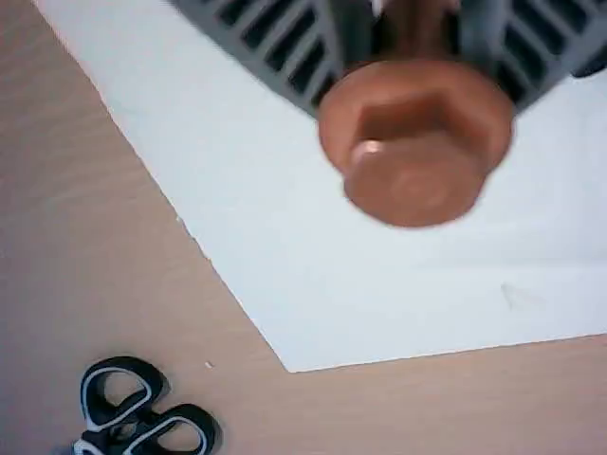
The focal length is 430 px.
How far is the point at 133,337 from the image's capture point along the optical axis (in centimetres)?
26.3

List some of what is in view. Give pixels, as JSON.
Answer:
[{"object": "copper bolt", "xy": [414, 142]}]

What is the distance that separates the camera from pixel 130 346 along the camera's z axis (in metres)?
0.26
